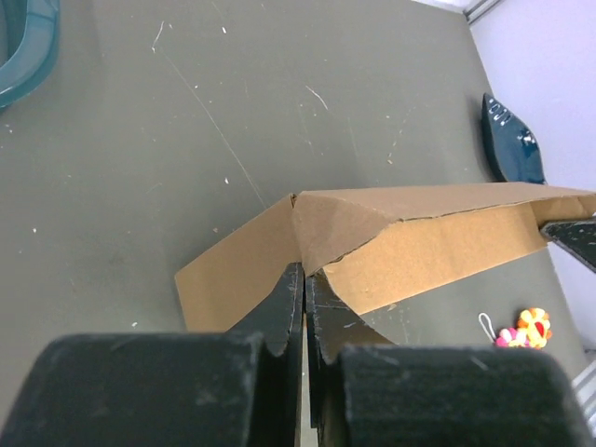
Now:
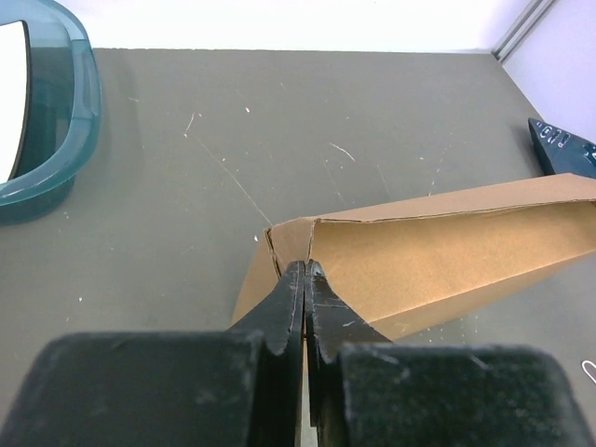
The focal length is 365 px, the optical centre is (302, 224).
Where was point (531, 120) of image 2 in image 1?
[485, 96]
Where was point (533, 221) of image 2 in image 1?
[497, 217]
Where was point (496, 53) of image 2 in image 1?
[467, 14]
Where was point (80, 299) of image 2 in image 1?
[34, 230]
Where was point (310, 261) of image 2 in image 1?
moved
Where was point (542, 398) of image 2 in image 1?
on the gripper
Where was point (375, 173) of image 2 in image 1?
[345, 126]
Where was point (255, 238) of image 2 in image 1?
[226, 181]
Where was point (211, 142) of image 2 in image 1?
[183, 63]
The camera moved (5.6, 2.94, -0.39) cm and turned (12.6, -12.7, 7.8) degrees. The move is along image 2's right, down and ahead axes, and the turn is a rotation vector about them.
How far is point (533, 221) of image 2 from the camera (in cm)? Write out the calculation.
Same point in image 1: (497, 217)
Lens distortion: small
With the camera's turn undone = (497, 217) rotated by (-12.6, 12.7, -7.8) degrees = (623, 266)
Parallax in x = 623 - 533 = 90 px
Pixels from centre = 623 - 302 = 321 px
Depth = (focal length * move right - pixels from centre * move ahead) / parallax = (365 * 5.6 - 321 * (-0.39)) / 90 = (2044 - (-125.19)) / 90 = 2169.19 / 90 = 24.1 cm
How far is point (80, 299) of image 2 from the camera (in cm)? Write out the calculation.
Same point in image 1: (34, 230)
Lens distortion: small
With the camera's turn undone = (34, 230) rotated by (-12.6, 12.7, -7.8) degrees = (144, 335)
Parallax in x = 144 - 80 = 64 px
Pixels from centre = 144 - 302 = -158 px
Depth = (focal length * move right - pixels from centre * move ahead) / parallax = (365 * 5.6 - (-158) * (-0.39)) / 64 = (2044 - 61.62) / 64 = 1982.38 / 64 = 31.0 cm
